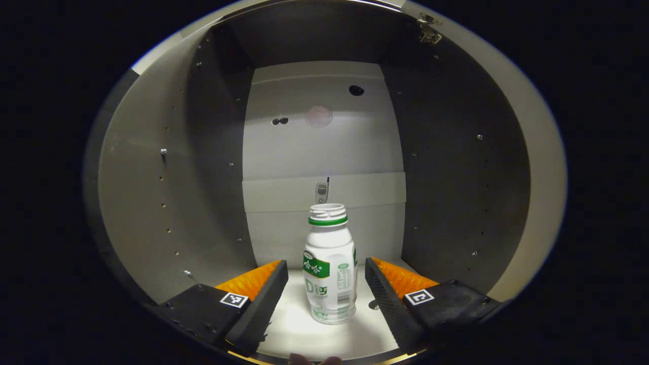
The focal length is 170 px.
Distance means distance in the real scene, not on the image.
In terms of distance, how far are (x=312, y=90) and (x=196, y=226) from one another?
387 millimetres

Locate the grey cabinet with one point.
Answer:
(152, 203)

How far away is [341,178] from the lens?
327mm

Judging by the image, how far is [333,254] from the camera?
0.463 feet

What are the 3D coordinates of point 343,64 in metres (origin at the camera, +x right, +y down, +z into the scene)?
(0.057, -0.378, 0.333)

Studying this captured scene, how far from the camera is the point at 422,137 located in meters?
0.249

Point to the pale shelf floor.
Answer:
(299, 332)

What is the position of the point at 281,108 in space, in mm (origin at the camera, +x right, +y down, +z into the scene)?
(-96, -196, 323)

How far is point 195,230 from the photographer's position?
0.517 feet

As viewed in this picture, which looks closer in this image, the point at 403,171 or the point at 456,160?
the point at 456,160

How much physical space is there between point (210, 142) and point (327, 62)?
38.4cm

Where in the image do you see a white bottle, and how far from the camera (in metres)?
[329,271], 0.138 metres

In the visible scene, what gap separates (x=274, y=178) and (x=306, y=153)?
0.088 m

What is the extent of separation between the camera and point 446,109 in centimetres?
16.2

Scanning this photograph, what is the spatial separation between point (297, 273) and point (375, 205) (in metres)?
0.251

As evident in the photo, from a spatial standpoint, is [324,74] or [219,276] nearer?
[219,276]

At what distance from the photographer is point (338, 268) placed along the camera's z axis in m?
0.139

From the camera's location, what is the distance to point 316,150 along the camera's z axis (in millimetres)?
327

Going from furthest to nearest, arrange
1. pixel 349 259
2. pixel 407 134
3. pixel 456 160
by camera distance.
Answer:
pixel 407 134, pixel 456 160, pixel 349 259

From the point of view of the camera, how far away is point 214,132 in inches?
8.35
